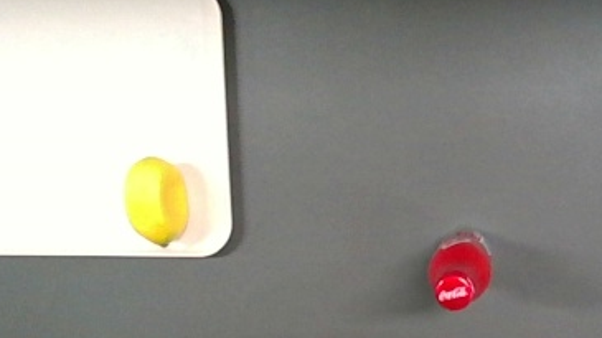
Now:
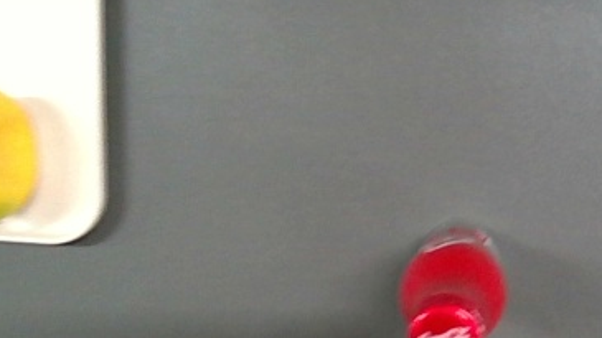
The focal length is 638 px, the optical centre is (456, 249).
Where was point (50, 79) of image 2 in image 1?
[194, 150]
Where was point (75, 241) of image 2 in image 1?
[213, 254]
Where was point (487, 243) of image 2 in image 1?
[481, 241]
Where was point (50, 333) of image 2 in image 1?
[199, 315]
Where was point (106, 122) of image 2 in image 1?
[231, 176]
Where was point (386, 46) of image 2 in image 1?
[409, 117]
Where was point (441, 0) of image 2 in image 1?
[442, 85]
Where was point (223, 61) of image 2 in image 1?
[304, 132]
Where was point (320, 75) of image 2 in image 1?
[367, 137]
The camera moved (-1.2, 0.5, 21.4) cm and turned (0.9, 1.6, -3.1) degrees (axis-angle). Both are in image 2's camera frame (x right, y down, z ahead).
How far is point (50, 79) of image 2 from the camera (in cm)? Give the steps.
In image 1: (194, 150)
Lens distortion: small
Corrected for the turn = (194, 150) rotated by (-0.9, -1.6, 3.1) degrees = (179, 145)
Parallax in x = 179 − 50 = 129 px
Pixels from centre = 179 − 456 = -277 px
Depth = (focal length × move right − pixels from centre × move ahead) ÷ parallax = (638 × (-1.2) − (-277) × 21.4) ÷ 129 = (-765.6 − (-5927.8)) ÷ 129 = 5162.2 ÷ 129 = 40.0 cm
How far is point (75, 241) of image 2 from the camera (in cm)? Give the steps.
In image 1: (213, 254)
Lens distortion: small
Corrected for the turn = (213, 254) rotated by (-0.9, -1.6, 3.1) degrees = (192, 250)
Parallax in x = 192 − 75 = 117 px
Pixels from centre = 192 − 456 = -264 px
Depth = (focal length × move right − pixels from centre × move ahead) ÷ parallax = (638 × (-1.2) − (-264) × 21.4) ÷ 117 = (-765.6 − (-5649.6)) ÷ 117 = 4884 ÷ 117 = 41.7 cm
